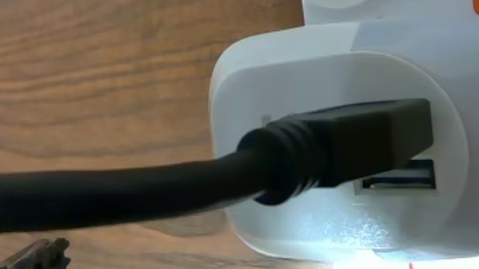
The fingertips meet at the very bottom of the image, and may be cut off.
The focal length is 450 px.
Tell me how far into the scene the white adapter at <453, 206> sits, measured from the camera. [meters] roughly 0.073 m
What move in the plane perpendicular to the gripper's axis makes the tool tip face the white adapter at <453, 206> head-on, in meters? right 0.031 m / up 0.025 m
